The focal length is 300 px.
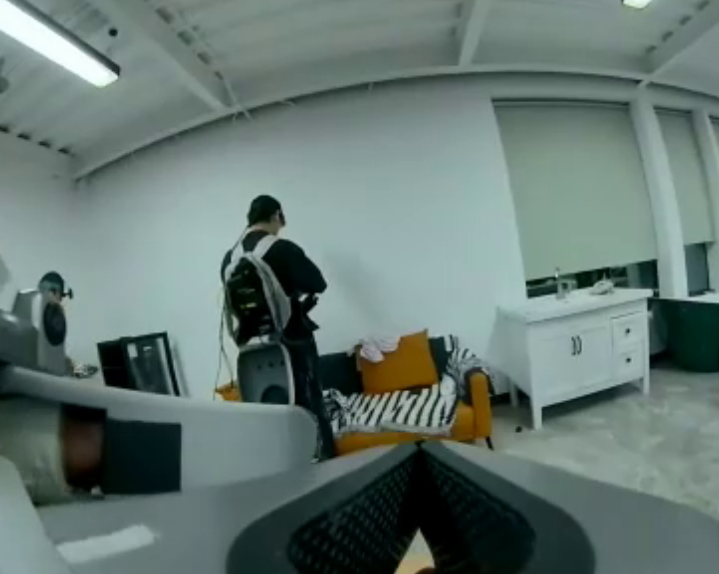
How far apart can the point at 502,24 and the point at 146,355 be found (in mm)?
3746

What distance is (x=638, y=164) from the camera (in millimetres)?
2035

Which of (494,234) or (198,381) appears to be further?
(198,381)

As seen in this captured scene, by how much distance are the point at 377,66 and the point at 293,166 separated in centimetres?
99.3

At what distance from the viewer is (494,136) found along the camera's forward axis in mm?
2110

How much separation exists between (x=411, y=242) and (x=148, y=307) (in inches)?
91.44

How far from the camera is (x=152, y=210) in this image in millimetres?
2497

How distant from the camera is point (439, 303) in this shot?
218.3 centimetres

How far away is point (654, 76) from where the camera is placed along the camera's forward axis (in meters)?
1.67

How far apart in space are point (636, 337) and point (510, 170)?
1.64 meters

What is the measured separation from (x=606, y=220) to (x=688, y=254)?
1.31 m

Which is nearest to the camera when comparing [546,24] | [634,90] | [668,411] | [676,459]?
[676,459]

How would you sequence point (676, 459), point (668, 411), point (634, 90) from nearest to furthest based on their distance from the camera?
1. point (676, 459)
2. point (668, 411)
3. point (634, 90)

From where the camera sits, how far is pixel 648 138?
190.6cm

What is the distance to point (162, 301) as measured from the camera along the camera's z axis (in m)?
2.48

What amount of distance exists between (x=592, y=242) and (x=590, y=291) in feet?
1.94

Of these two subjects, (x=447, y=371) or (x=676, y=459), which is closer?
(x=676, y=459)

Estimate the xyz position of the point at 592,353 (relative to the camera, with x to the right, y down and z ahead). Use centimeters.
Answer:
(150.5, 44.1, 157.8)

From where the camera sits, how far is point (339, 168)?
89.80 inches

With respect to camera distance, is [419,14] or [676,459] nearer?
[676,459]

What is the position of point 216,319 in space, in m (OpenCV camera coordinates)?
(-1.170, 0.258, 2.426)

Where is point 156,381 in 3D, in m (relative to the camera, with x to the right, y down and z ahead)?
(-1.721, 0.760, 2.328)

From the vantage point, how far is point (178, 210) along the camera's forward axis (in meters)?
2.46
